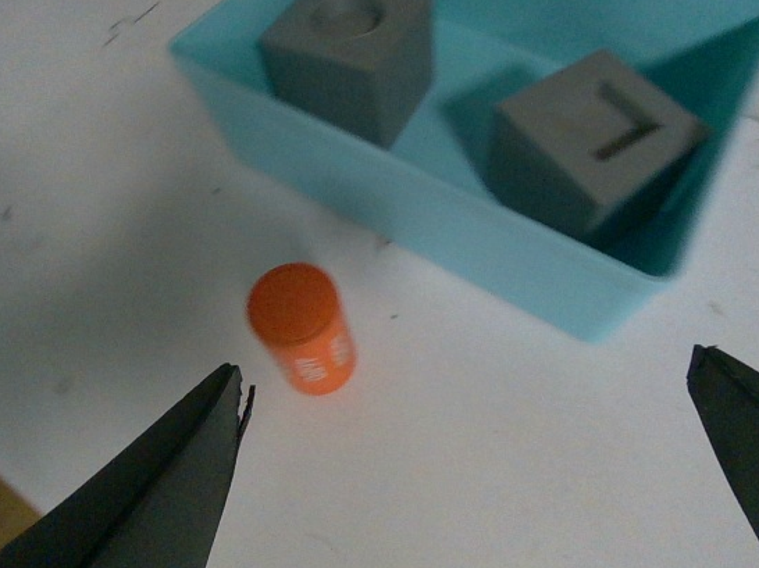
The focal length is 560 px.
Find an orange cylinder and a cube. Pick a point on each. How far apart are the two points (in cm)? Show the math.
Orange cylinder: at (294, 307), depth ≈ 27.0 cm
Cube: at (346, 53), depth ≈ 36.1 cm
Offset across the image ≈ 15.7 cm
Depth offset = 36.1 - 27.0 = 9.1 cm
Distance = sqrt(offset across the image^2 + depth offset^2) = sqrt(15.7^2 + 9.1^2) = 18.1 cm
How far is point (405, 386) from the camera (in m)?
0.33
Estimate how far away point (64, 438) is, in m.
0.32
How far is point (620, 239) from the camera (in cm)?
36.5
